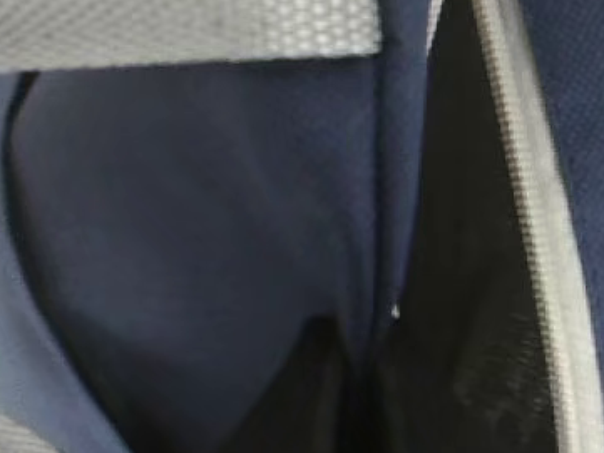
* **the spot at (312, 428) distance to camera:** 8.5 centimetres
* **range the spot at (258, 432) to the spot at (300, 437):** 0.4 centimetres
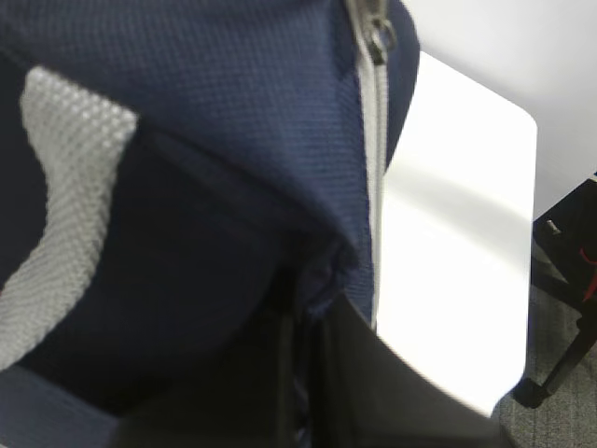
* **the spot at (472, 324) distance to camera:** 35.6 centimetres
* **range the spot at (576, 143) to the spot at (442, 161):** 24.8 centimetres
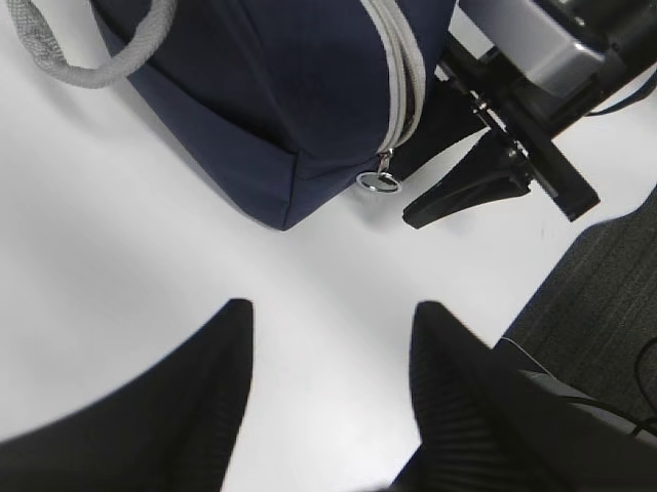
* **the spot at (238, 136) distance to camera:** 27.5 centimetres
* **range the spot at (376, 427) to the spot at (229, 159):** 20.7 centimetres
